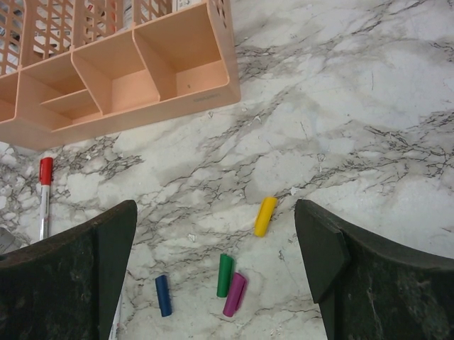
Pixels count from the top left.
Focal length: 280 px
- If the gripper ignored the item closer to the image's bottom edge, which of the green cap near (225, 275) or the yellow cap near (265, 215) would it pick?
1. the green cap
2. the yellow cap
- 2
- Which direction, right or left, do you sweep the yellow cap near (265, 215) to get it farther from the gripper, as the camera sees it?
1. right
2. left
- 1
